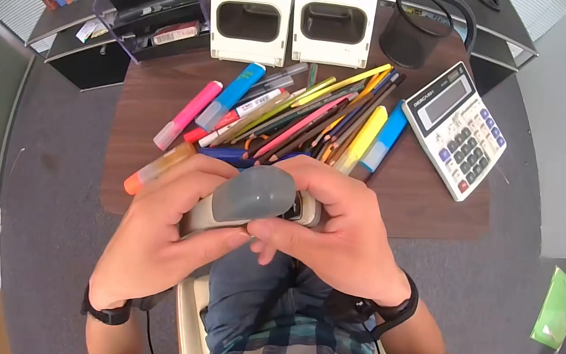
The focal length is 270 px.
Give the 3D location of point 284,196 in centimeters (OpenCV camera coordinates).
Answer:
(0.1, 1.2, 16.7)

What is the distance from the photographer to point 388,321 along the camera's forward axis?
0.708 ft

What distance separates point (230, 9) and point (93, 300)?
43.8 cm

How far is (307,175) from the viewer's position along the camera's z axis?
0.603ft

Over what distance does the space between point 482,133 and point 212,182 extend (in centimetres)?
38.9

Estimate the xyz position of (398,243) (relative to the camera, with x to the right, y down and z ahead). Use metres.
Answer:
(0.494, 0.281, 1.058)

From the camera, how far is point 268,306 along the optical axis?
457mm

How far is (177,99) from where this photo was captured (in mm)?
361

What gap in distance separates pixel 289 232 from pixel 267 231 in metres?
0.02

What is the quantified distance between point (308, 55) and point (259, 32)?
111mm

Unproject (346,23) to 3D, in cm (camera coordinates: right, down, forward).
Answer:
(10.4, -24.9, 38.1)

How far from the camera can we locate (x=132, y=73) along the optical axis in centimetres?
36.5

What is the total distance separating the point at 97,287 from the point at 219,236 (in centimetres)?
12.5

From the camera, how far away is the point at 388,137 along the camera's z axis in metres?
0.33

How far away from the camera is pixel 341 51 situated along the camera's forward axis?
33.4 cm

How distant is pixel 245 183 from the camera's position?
6.68 inches

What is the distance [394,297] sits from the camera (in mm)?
202

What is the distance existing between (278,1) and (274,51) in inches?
2.83
